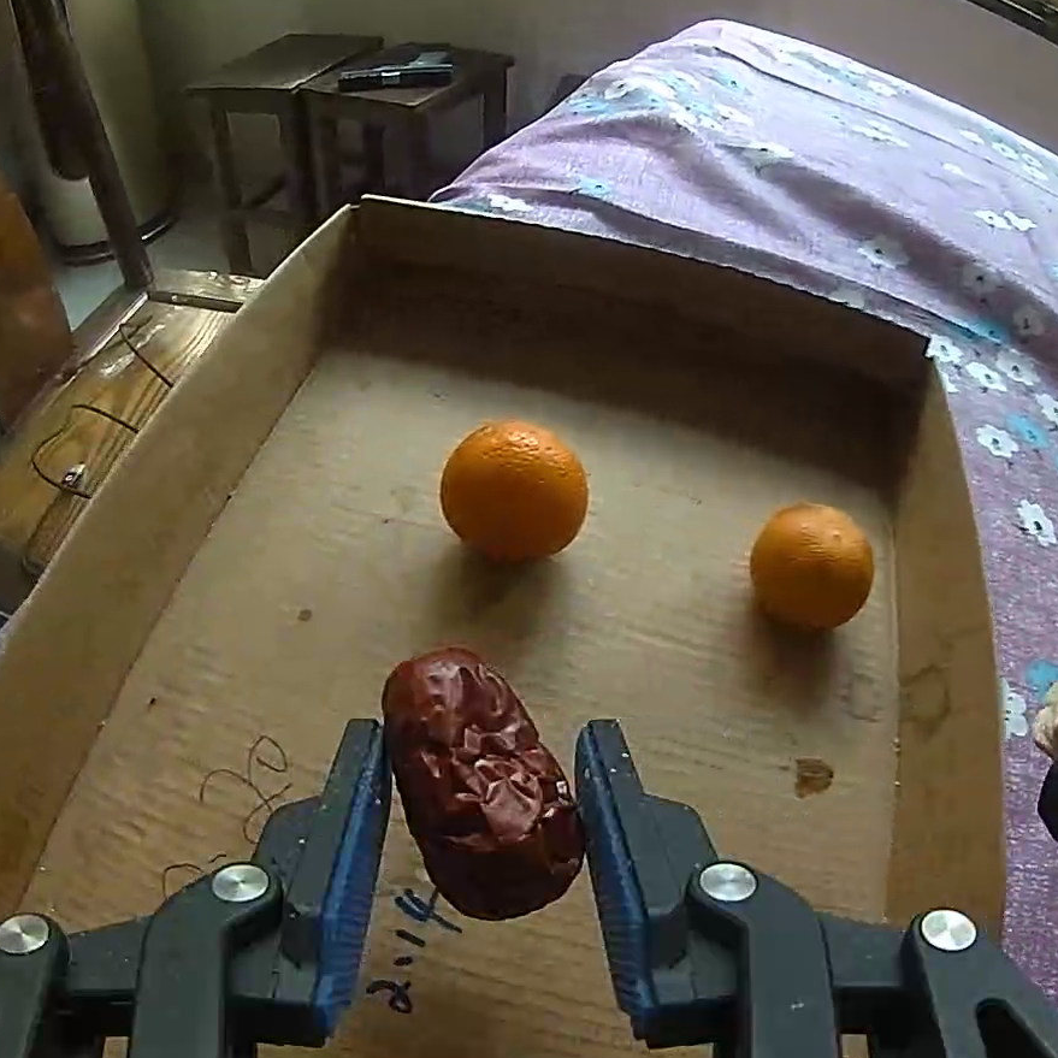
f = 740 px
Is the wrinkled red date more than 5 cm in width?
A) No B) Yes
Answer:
A
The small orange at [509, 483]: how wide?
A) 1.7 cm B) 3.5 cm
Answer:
B
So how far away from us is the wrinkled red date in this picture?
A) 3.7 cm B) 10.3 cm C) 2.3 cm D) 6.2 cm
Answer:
B
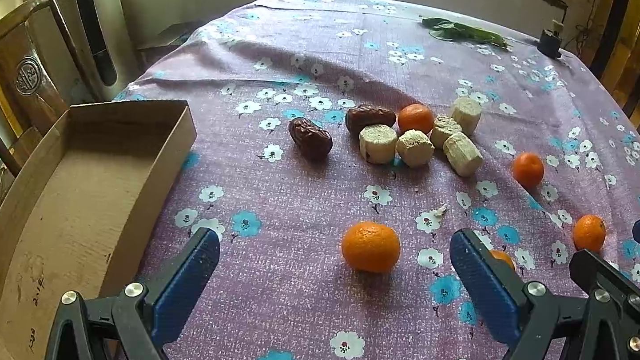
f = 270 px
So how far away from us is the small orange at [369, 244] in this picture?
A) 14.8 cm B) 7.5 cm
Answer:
A
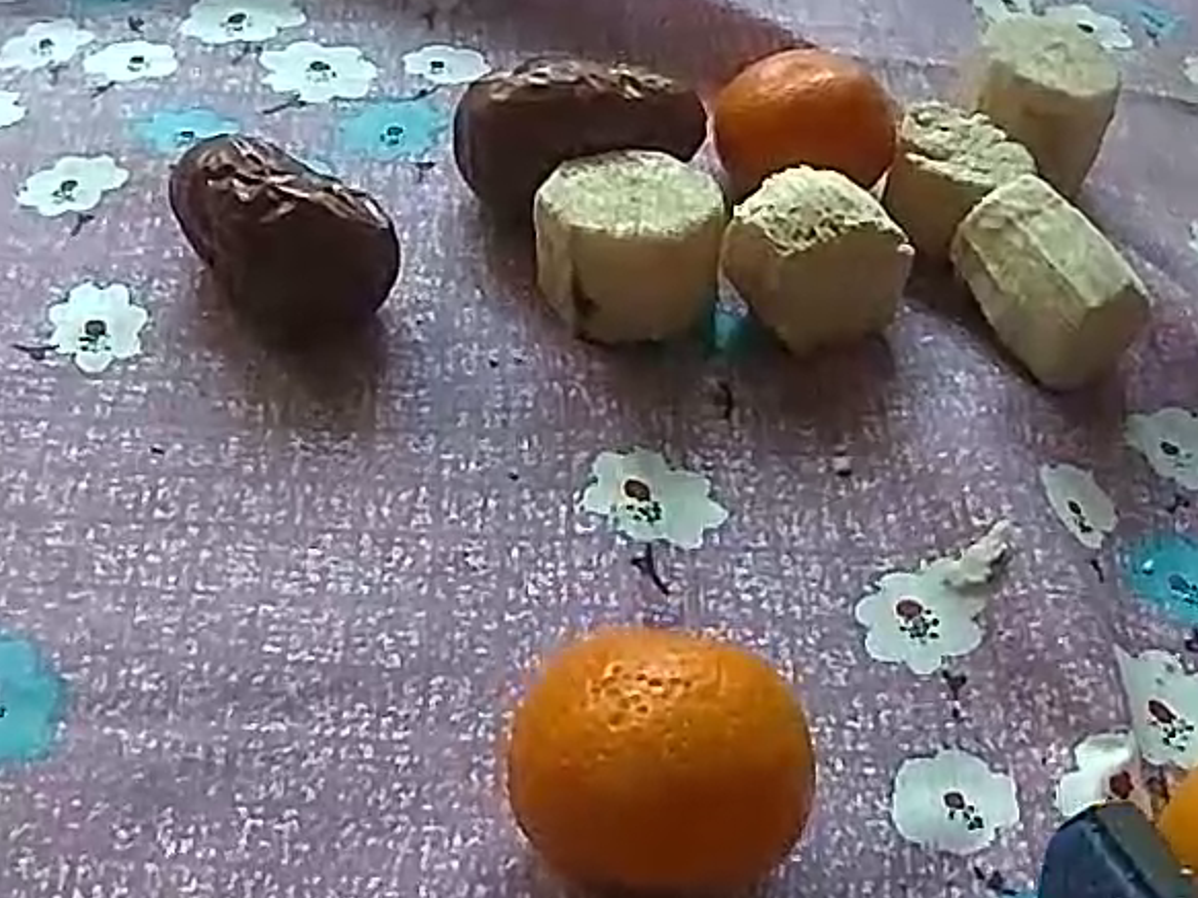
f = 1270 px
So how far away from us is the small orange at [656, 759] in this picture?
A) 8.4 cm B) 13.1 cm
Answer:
B
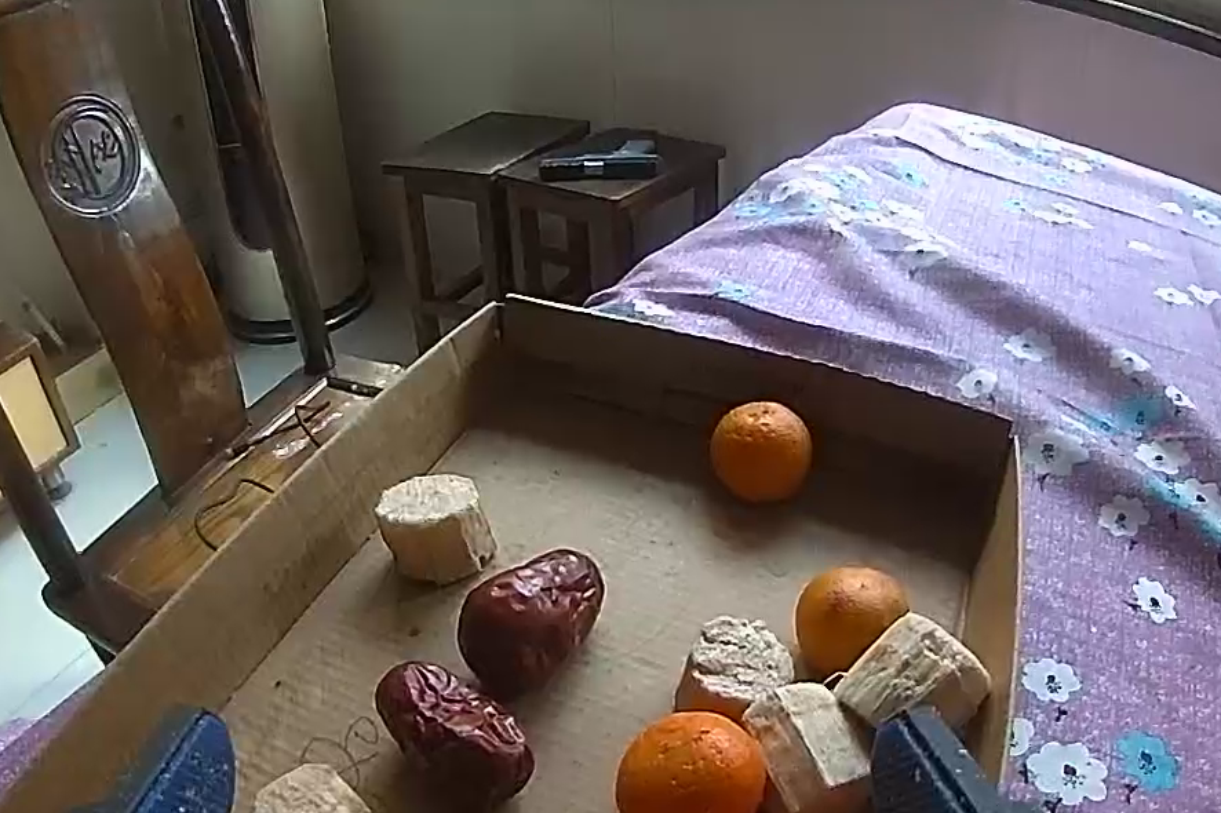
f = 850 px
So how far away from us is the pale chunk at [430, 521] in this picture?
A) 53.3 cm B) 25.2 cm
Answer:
B
